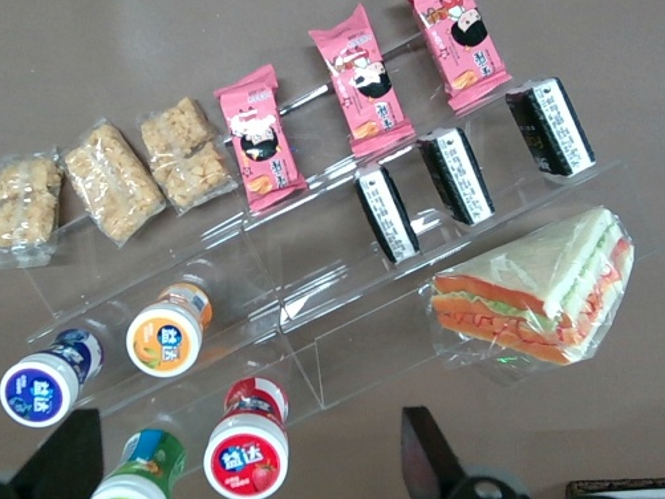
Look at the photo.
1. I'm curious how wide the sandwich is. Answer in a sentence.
I'd put it at 12.8 centimetres.
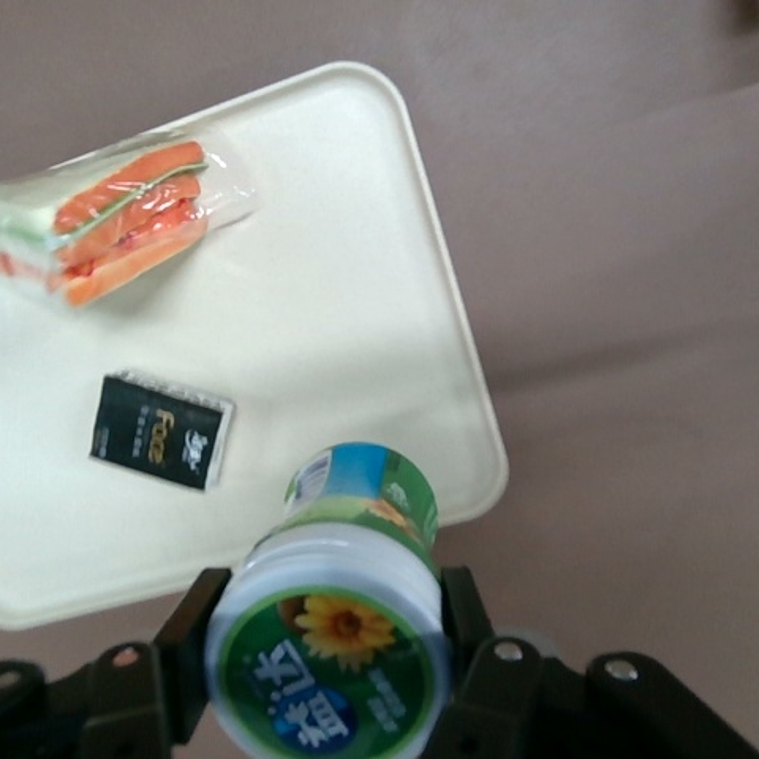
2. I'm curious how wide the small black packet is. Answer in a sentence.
I'd put it at 7.5 centimetres.
